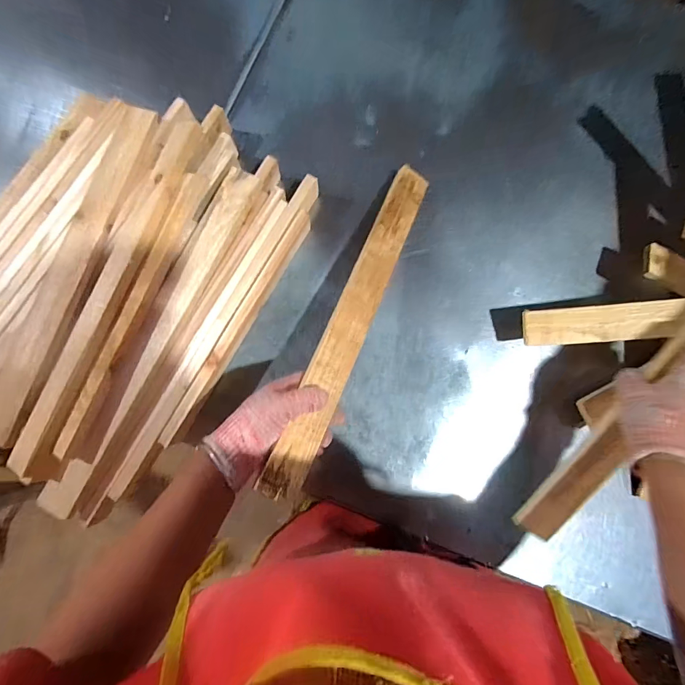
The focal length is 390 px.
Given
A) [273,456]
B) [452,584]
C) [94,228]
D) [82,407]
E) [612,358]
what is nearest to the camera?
[452,584]

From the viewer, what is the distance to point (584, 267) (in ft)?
1.996

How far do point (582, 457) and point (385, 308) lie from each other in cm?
33.0

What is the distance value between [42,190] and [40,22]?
0.332 metres

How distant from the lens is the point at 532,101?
66.7 centimetres

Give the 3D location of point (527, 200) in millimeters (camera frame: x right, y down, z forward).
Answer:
(297, -227, 618)

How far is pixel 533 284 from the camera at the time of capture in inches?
23.90

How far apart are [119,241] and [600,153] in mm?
775

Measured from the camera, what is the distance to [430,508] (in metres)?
0.550

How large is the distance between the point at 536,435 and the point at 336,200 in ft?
1.629

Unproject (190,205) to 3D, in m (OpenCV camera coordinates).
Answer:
(-0.206, -0.187, 0.525)

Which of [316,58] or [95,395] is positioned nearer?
[95,395]

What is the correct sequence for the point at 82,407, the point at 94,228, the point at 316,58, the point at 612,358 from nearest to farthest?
the point at 82,407 → the point at 94,228 → the point at 612,358 → the point at 316,58

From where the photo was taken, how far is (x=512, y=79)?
0.667 m

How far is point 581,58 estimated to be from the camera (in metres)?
0.689

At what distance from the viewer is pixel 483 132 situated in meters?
0.638

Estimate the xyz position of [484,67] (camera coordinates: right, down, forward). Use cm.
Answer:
(24.4, -47.0, 65.9)

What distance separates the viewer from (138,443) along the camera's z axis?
502 mm

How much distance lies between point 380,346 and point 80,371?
398mm

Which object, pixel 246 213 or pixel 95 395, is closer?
pixel 95 395

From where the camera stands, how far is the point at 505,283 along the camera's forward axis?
604 millimetres

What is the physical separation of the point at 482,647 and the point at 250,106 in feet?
2.379

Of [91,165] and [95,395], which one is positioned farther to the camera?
[91,165]
